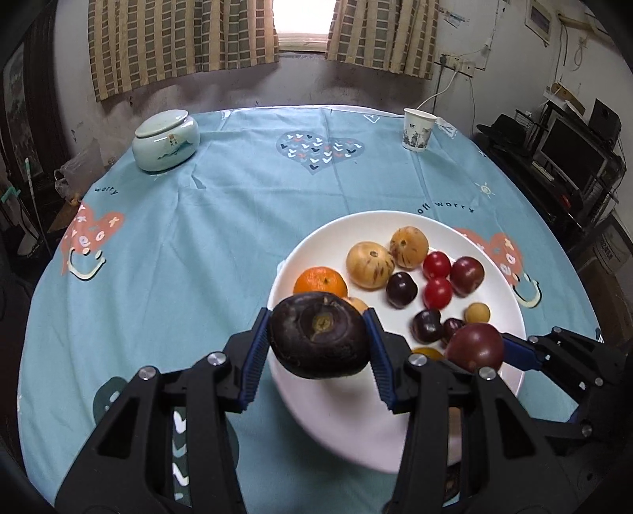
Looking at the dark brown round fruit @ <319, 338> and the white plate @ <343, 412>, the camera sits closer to the dark brown round fruit.
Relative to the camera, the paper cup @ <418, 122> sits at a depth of 16 inches.
